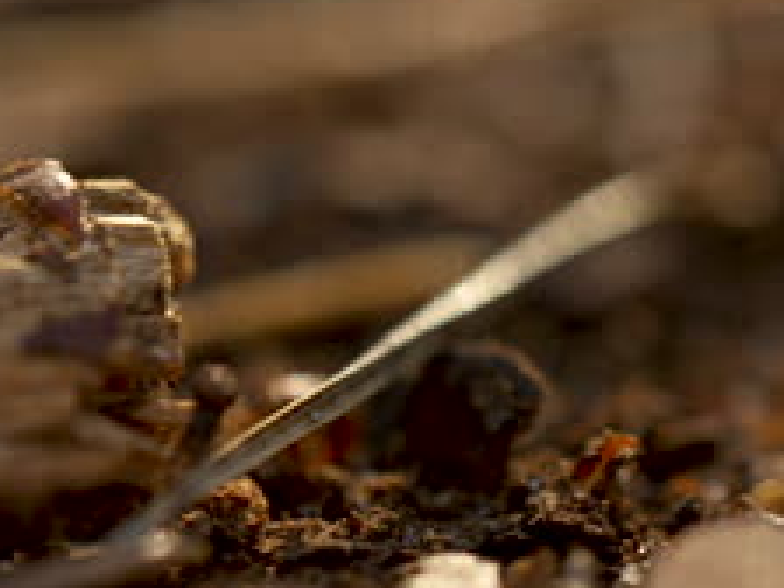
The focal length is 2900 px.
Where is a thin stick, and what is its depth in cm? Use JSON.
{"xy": [418, 341], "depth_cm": 11.6}
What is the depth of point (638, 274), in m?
0.157
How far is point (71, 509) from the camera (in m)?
0.100
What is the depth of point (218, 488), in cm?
10.5
